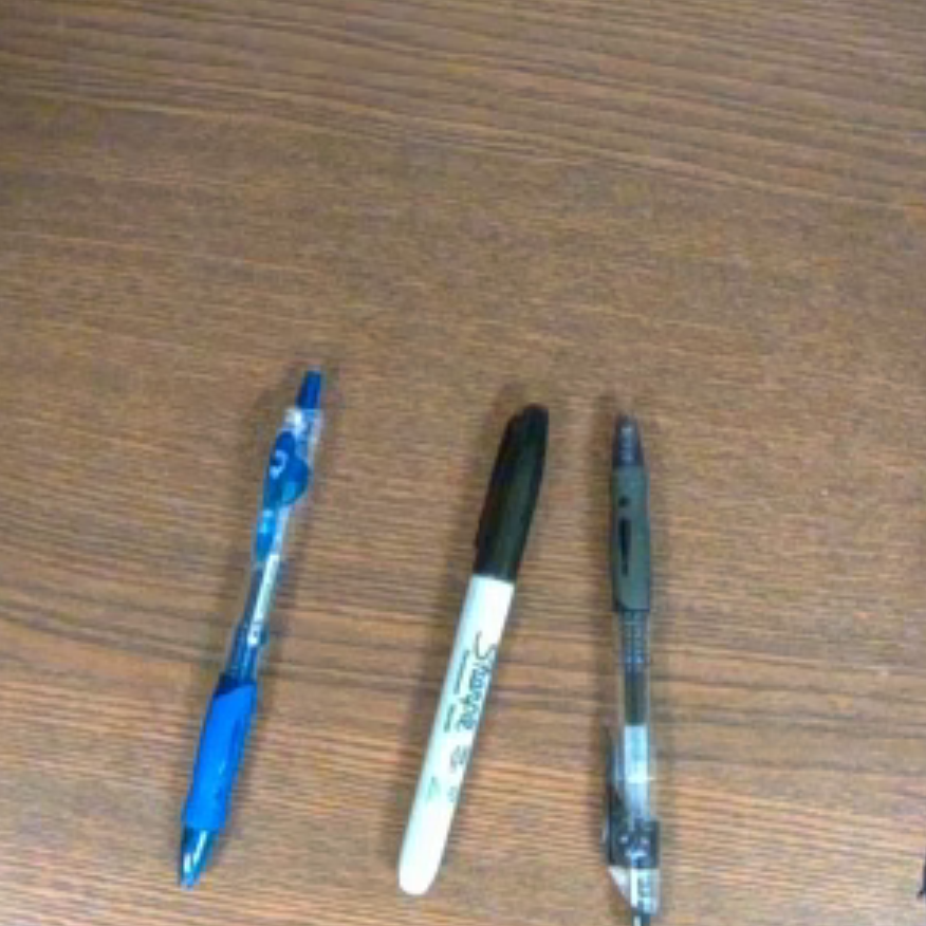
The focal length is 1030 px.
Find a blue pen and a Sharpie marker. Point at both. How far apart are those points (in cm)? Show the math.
Blue pen: pixel (226, 730), depth ~ 27.7 cm
Sharpie marker: pixel (521, 455), depth ~ 28.8 cm
Gap across the image ~ 10.9 cm
Depth gap = 28.8 - 27.7 = 1.1 cm
Distance = sqrt(gap across the image**2 + depth gap**2) = sqrt(10.9**2 + 1.1**2) = 11.0 cm
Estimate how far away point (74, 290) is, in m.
0.305
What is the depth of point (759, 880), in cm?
28.0
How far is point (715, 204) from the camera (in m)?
0.310
